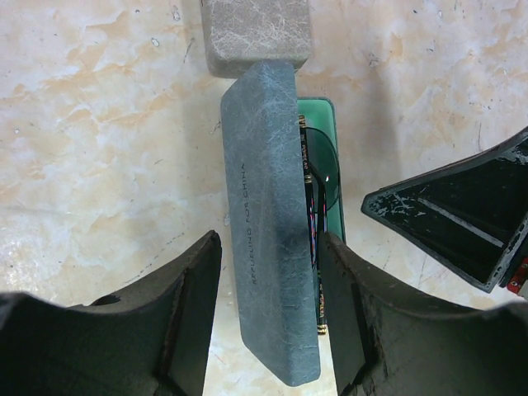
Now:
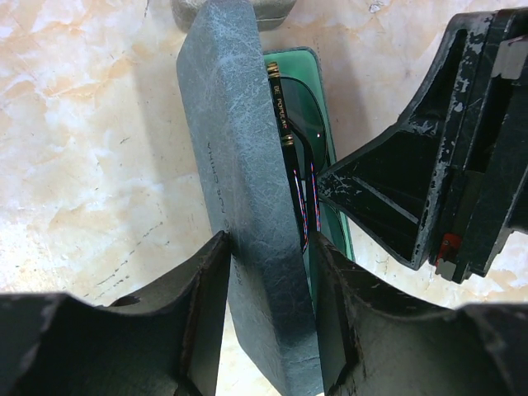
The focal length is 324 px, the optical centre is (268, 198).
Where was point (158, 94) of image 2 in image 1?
[189, 125]
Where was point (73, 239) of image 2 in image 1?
[108, 242]
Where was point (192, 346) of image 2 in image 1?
on the gripper
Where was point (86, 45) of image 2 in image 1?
[134, 83]
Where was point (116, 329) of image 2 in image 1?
on the gripper
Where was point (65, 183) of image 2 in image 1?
[106, 194]
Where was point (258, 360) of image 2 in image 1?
[260, 354]
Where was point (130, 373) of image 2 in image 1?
on the gripper
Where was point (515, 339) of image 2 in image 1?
on the gripper
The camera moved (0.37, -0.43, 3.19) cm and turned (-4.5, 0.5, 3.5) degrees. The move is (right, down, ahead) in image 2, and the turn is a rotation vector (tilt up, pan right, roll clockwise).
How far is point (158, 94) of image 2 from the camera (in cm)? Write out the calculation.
Same point in image 1: (189, 125)
Lens distortion: small
Without the rotation = (189, 125) rotated by (4.5, -0.5, -3.5) degrees = (179, 103)
Shift in x = 179 - 158 = 21 px
Pixels from centre = 179 - 268 = -89 px
Depth = (focal length * move right - pixels from centre * move ahead) / shift = (324 * 0.37 - (-89) * 3.19) / 21 = (119.88 - (-283.91)) / 21 = 403.79 / 21 = 19.2 cm
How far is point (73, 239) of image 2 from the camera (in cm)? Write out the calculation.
Same point in image 1: (108, 242)
Lens distortion: small
Without the rotation = (108, 242) rotated by (4.5, -0.5, -3.5) degrees = (108, 226)
Shift in x = 108 - 73 = 35 px
Pixels from centre = 108 - 268 = -160 px
Depth = (focal length * move right - pixels from centre * move ahead) / shift = (324 * 0.37 - (-160) * 3.19) / 35 = (119.88 - (-510.4)) / 35 = 630.28 / 35 = 18.0 cm
